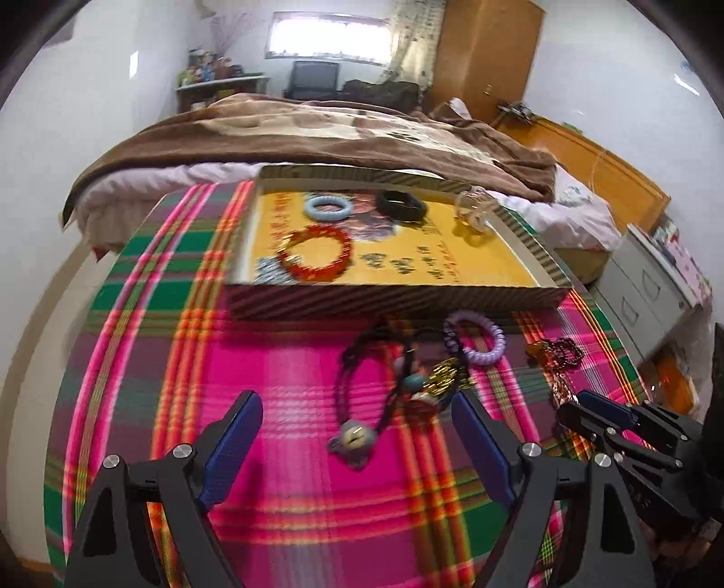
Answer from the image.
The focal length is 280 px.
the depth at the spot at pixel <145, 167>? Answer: 41.2cm
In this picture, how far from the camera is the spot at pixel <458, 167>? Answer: 78.6cm
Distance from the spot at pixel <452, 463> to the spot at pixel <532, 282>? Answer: 24.1cm
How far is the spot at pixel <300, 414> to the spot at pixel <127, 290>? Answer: 19.2cm
